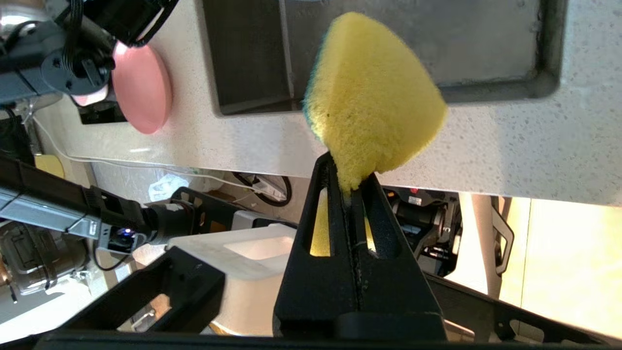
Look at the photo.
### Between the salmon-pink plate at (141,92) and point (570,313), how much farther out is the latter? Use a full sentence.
The distance from the camera to point (570,313) exceeds that to the salmon-pink plate at (141,92) by 43.4 centimeters.

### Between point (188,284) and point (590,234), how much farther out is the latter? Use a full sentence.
The distance from the camera to point (590,234) exceeds that to point (188,284) by 75.1 centimeters.

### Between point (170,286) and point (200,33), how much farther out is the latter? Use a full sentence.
The distance from the camera to point (200,33) exceeds that to point (170,286) by 21.8 centimeters.

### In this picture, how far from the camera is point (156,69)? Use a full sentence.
Point (156,69) lies at roughly 62.2 centimeters from the camera.

